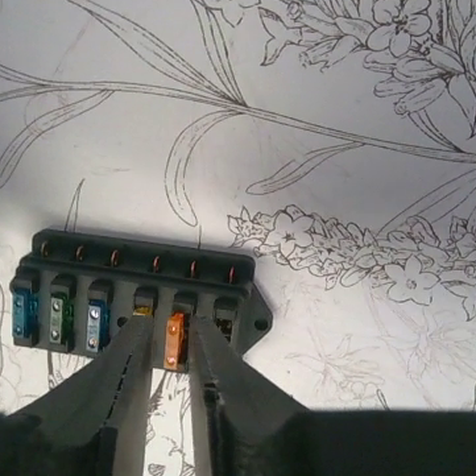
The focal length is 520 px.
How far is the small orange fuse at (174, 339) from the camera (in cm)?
19.5
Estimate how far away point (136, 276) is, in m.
0.201
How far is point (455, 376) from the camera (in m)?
0.213
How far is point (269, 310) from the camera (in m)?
0.218
